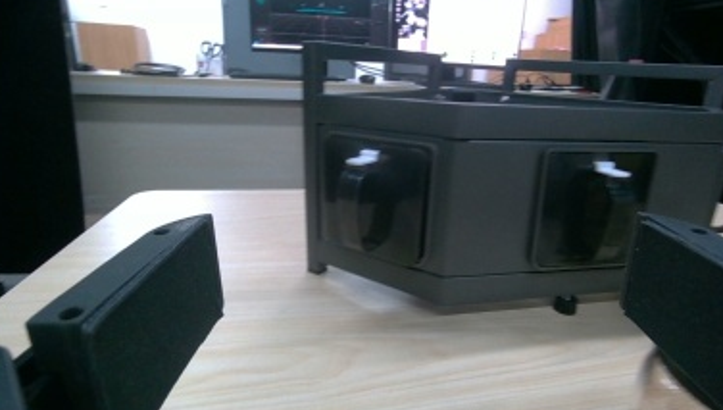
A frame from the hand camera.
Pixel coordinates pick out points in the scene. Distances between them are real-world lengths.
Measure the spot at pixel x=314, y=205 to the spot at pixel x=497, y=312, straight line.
16.1 centimeters.
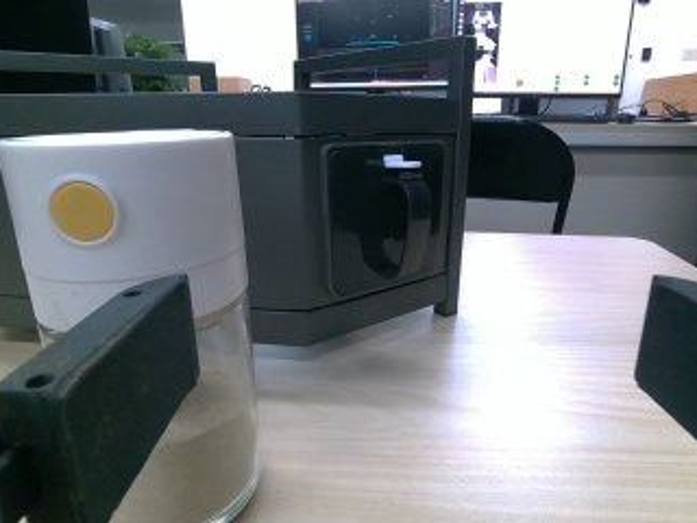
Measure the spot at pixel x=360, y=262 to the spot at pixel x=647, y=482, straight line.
13.4 centimeters.
